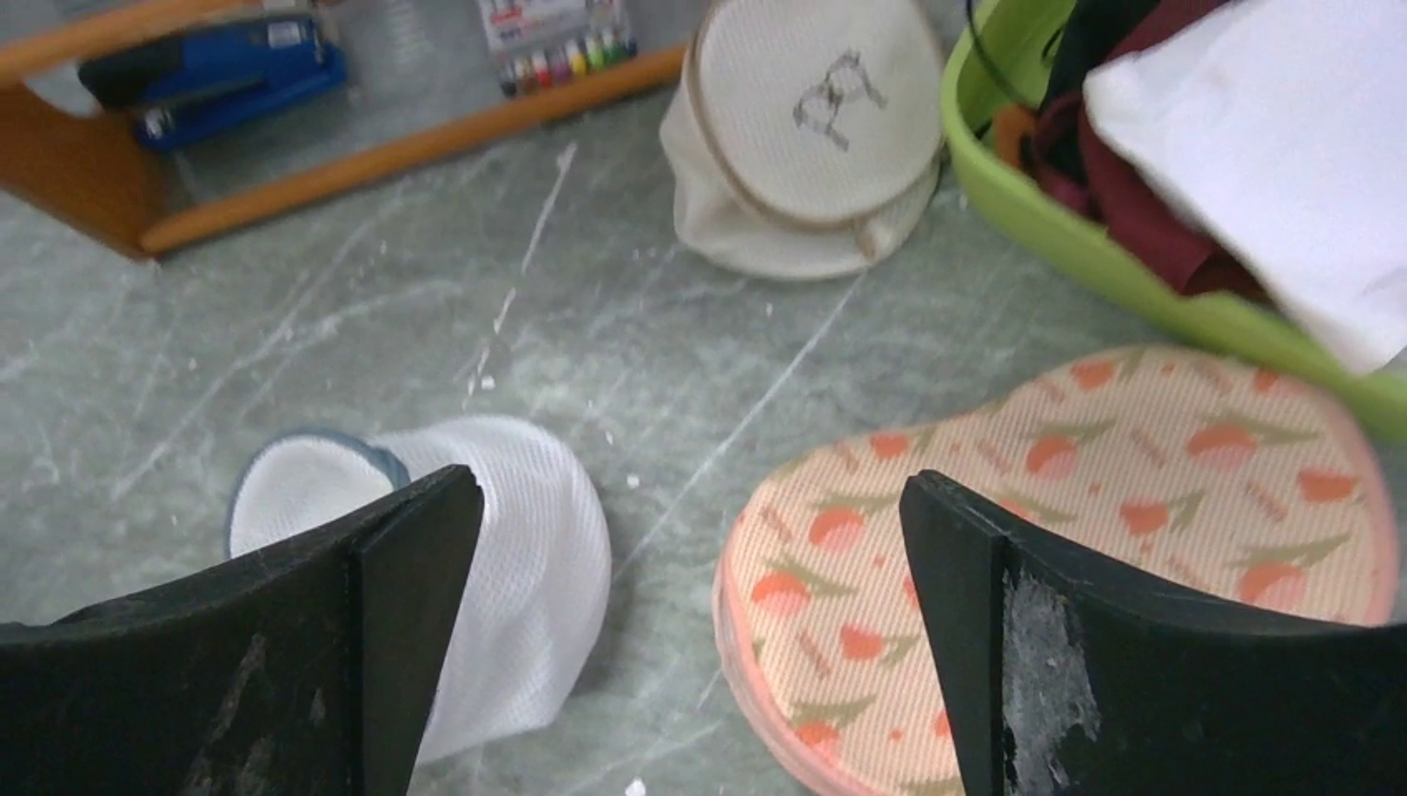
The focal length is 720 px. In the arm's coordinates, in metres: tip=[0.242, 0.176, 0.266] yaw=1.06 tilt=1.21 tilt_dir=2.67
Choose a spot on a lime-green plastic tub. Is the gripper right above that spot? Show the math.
Lime-green plastic tub: at (1218, 322)
Going straight down, the gripper lands at: (752, 578)
Gap right in the image ≈ 0.229 m
Gap up in the image ≈ 0.116 m
Image right, in the arm's axes = (cos(yaw), sin(yaw)) = (cos(1.06), sin(1.06)) = (0.489, 0.872)
Image up, in the arm's axes = (-sin(yaw), cos(yaw)) = (-0.872, 0.489)
Move = gap right × image right + gap up × image up = 0.229 × (0.489, 0.872) + 0.116 × (-0.872, 0.489) = (0.011, 0.256) m
New position = tip + move = (0.242, 0.176) + (0.011, 0.256) = (0.253, 0.432) m
Distance to move = √(0.011² + 0.256²) = 0.256 m
Lined up (within 0.02 m)? 0.256 ≥ 0.02, so no
